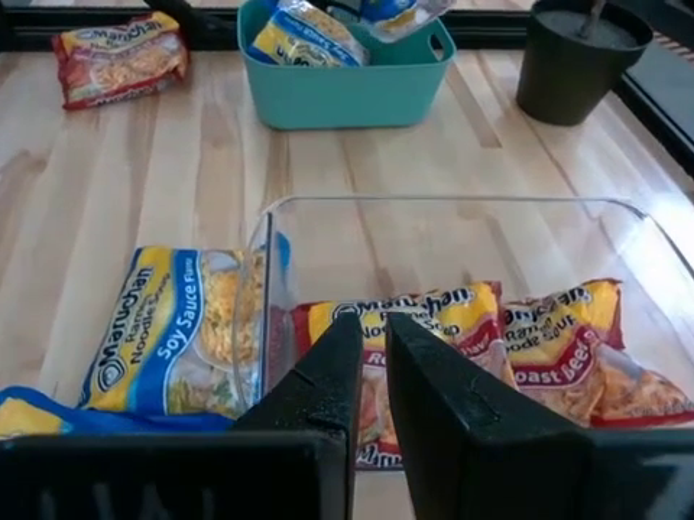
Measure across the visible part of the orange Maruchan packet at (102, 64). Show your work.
Real size ≈ 12.7 cm
Opposite edges: (58, 74), (184, 46)
Apparent size = sqrt((184 - 58)^2 + (74 - 46)^2) = 129 px
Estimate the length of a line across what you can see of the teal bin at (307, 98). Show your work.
Real size ≈ 18.1 cm
Opposite edges: (245, 62), (440, 84)
Apparent size = sqrt((440 - 245)^2 + (84 - 62)^2) = 196 px
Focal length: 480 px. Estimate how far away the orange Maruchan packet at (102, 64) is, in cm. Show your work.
Depth = focal length * real size / apparent size = 480 * 12.7 / 129 = 47.3 cm
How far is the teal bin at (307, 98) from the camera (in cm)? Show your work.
Depth = focal length * real size / apparent size = 480 * 18.1 / 196 = 44.3 cm
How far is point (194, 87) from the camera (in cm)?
51.3
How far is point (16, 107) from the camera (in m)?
0.468
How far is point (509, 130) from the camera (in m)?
0.503
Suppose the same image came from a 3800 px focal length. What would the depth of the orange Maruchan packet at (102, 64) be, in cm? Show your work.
Depth = focal length * real size / apparent size = 3800 * 12.7 / 129 = 374.1 cm
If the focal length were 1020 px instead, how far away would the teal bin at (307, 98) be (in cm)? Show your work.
Depth = focal length * real size / apparent size = 1020 * 18.1 / 196 = 94.2 cm
